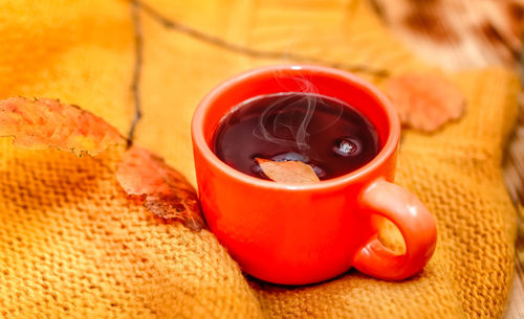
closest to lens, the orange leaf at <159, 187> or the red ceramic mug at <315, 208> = red ceramic mug
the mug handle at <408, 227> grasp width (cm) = 3.1
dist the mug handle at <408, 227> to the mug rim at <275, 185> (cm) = 5.3
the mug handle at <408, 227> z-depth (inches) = 12.9
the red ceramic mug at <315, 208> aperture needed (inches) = 3.5
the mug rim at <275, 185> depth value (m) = 0.328
